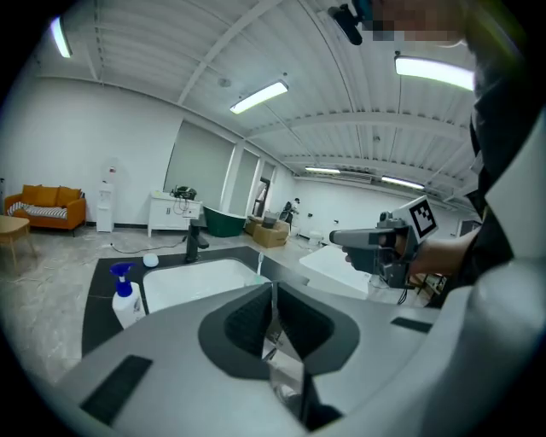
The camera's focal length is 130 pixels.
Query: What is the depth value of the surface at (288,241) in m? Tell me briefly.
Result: Its depth is about 4.25 meters.
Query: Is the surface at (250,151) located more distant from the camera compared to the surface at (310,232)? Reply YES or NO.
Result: NO
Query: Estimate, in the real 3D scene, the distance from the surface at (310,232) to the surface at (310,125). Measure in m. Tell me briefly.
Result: About 3.60 meters, straight-line.
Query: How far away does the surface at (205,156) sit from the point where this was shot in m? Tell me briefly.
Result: Maybe 2.86 meters.
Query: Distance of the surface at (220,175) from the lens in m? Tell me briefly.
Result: Roughly 3.34 meters from the viewpoint.
